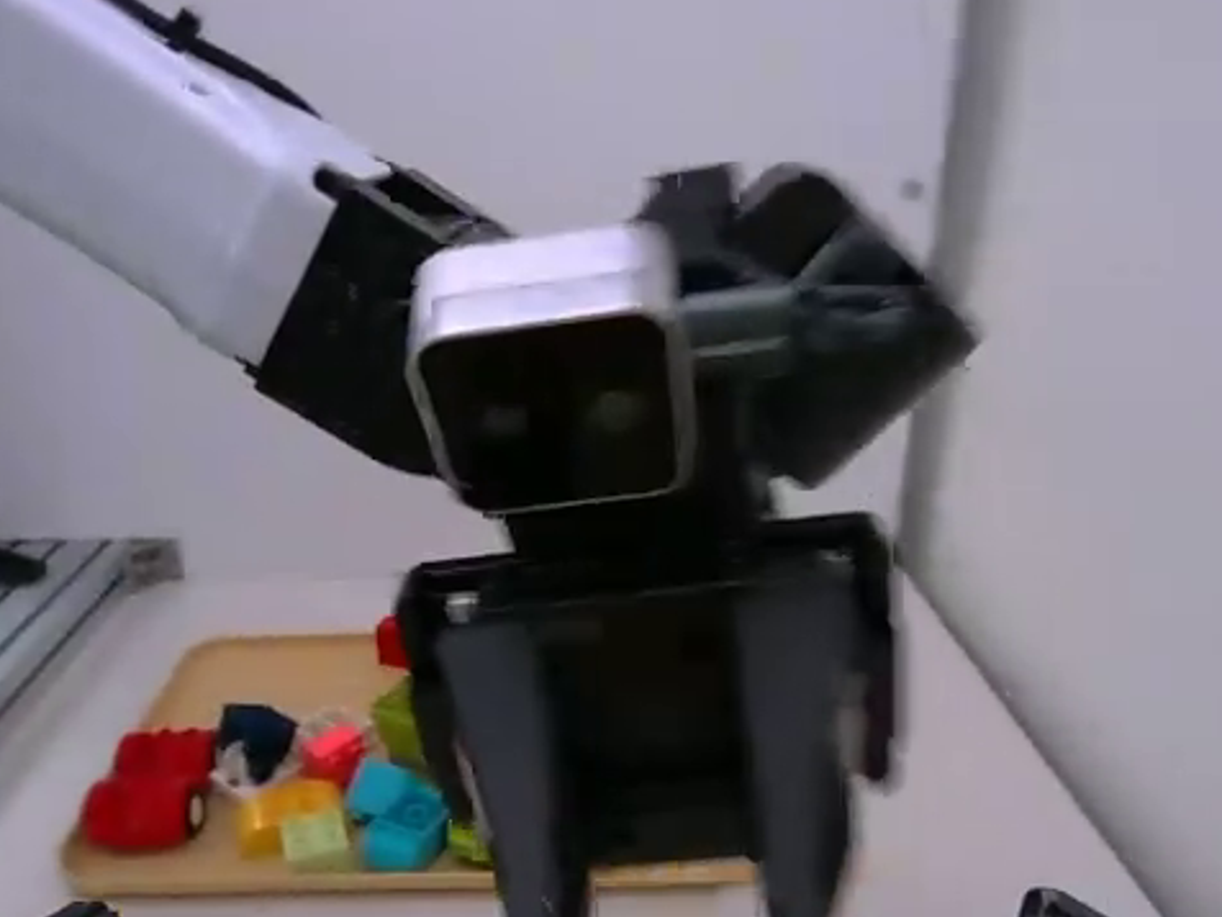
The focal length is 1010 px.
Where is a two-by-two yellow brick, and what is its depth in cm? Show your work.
Position in the image: (288, 818)
Edges: (237, 824), (345, 824)
Span in the image = 345 - 237 = 108 px
True span ≈ 5.9 cm
Distance from the camera = focal length · true span / span in the image = 1010 · 5.9 / 108 = 55.2 cm
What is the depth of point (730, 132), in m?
0.73
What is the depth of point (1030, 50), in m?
0.66
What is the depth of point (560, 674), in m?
0.20
